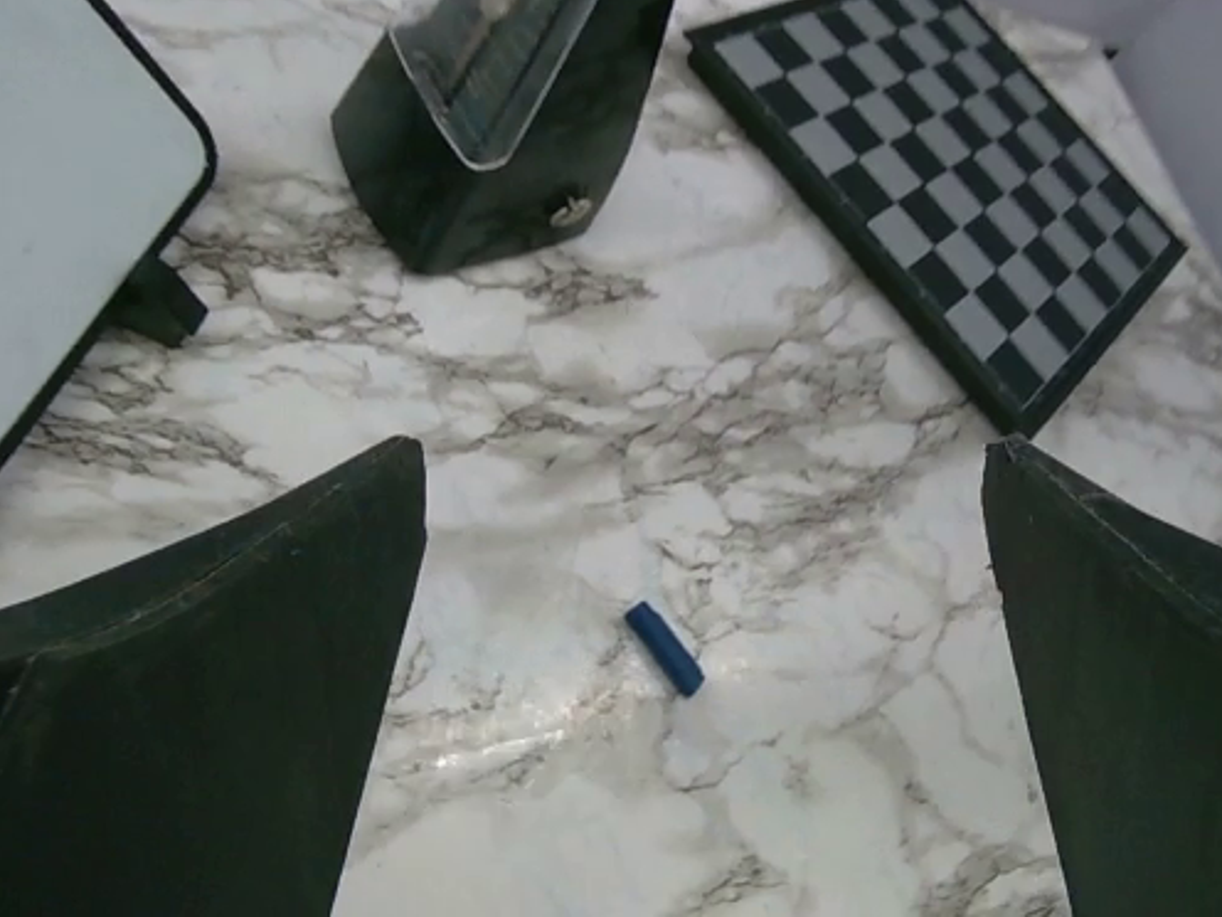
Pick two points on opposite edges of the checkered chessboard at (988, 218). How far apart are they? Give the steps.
True size ≈ 31.2 cm
Edge pixels: (799, 0), (1103, 350)
Apparent size = √((1103 - 799)² + (350 - 0)²) = 464 px
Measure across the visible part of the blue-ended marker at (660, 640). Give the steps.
True size ≈ 4.1 cm
Edge pixels: (634, 606), (696, 688)
Apparent size = √((696 - 634)² + (688 - 606)²) = 103 px
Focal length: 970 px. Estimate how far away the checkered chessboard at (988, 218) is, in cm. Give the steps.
Depth = focal length × true size / apparent size = 970 × 31.2 / 464 = 65.2 cm
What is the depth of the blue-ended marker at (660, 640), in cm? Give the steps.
Depth = focal length × true size / apparent size = 970 × 4.1 / 103 = 38.6 cm
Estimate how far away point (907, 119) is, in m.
0.653
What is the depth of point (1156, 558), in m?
0.095
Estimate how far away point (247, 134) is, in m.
0.423
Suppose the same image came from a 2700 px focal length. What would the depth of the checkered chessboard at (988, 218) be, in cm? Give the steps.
Depth = focal length × true size / apparent size = 2700 × 31.2 / 464 = 181.6 cm
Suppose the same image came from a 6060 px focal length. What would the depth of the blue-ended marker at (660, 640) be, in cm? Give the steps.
Depth = focal length × true size / apparent size = 6060 × 4.1 / 103 = 241.2 cm
